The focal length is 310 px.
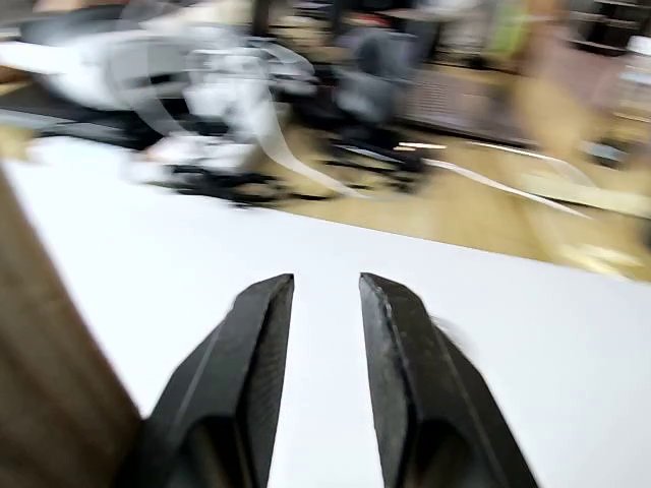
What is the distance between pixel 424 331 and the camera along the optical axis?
0.066 m

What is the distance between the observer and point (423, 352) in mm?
62

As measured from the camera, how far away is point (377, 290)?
81 mm

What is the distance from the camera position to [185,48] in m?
0.417

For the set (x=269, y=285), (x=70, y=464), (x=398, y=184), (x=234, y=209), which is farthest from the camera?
(x=398, y=184)

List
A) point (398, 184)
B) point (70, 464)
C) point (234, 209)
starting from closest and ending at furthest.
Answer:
point (70, 464)
point (234, 209)
point (398, 184)

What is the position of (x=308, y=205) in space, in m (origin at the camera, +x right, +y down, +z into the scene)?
(-0.021, -0.069, 0.376)

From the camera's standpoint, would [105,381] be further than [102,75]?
No

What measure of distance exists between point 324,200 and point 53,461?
1.179 ft

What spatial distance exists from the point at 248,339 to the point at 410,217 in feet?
1.145

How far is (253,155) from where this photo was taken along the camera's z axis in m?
0.407

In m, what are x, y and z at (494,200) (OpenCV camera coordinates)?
(0.232, -0.084, 0.424)

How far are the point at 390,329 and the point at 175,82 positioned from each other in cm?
49.1

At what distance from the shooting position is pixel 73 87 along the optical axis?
392mm

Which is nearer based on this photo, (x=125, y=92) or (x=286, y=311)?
(x=286, y=311)

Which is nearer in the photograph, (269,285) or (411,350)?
(411,350)

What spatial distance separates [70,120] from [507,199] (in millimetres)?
615

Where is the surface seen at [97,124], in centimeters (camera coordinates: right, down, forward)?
(-31.2, -18.8, 42.1)

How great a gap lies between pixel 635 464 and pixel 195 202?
0.437m

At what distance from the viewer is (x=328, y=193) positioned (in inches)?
15.64

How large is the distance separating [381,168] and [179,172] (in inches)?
10.51

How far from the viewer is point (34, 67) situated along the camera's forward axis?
15.87 inches

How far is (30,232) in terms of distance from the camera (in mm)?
56
